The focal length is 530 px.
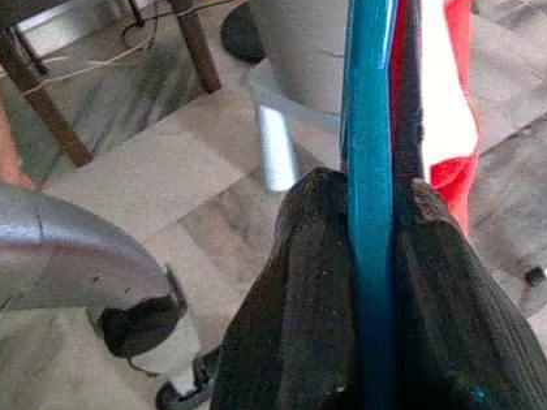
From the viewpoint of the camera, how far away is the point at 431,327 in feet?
0.197

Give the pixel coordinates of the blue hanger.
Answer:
(377, 56)

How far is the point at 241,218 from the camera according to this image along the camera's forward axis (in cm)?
103.6

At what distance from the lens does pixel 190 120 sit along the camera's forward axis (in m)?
1.213

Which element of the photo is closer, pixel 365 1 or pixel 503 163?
pixel 365 1

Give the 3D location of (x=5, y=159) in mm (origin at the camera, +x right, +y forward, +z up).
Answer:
(-502, 1036, 88)

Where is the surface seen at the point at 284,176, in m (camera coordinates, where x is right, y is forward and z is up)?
(0.023, 1.024, 0.056)

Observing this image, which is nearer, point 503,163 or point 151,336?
point 151,336

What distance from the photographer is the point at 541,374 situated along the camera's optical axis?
59mm

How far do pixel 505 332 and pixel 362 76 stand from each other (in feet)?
0.143

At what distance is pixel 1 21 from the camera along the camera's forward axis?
0.888m

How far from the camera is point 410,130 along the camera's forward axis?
0.088 metres

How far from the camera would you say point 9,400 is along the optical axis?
0.942m

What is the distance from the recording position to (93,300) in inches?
18.67

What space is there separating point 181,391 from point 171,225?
339mm

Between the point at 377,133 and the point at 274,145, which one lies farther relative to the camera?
the point at 274,145

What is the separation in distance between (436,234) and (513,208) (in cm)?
96.0

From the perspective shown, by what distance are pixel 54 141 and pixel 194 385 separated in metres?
0.711
